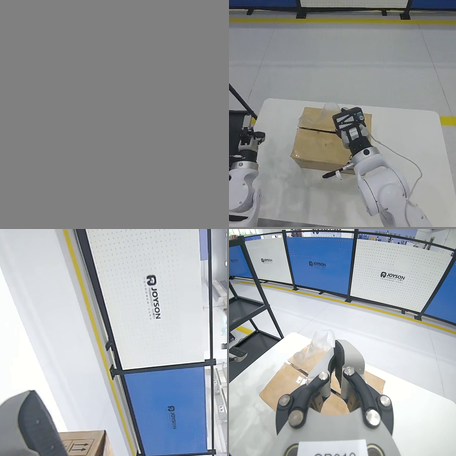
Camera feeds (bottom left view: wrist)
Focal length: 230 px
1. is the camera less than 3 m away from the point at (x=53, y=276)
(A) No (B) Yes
B
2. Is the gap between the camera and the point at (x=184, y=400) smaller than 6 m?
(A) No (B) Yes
B
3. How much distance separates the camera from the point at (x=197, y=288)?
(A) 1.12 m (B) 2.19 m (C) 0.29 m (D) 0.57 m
B
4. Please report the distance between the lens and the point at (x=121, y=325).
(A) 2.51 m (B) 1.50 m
A
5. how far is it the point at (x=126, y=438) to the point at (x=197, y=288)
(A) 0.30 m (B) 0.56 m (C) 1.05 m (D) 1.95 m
D
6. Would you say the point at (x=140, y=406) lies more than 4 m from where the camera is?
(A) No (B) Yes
A
